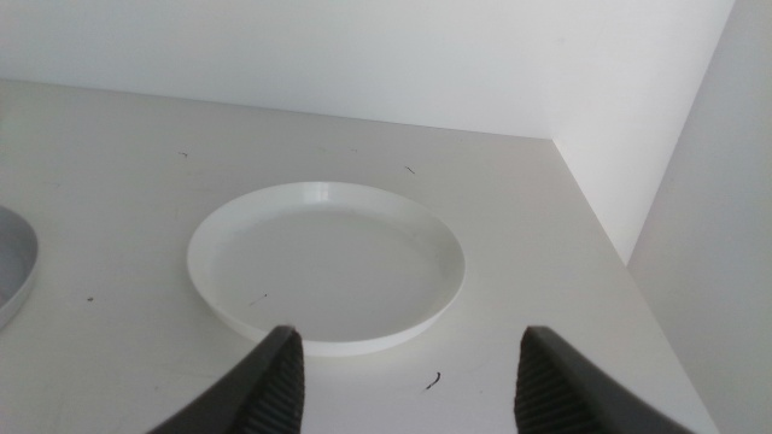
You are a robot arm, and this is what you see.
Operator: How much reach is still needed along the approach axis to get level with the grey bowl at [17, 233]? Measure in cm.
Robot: 24.4 centimetres.
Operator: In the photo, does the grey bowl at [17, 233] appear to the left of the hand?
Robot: Yes.
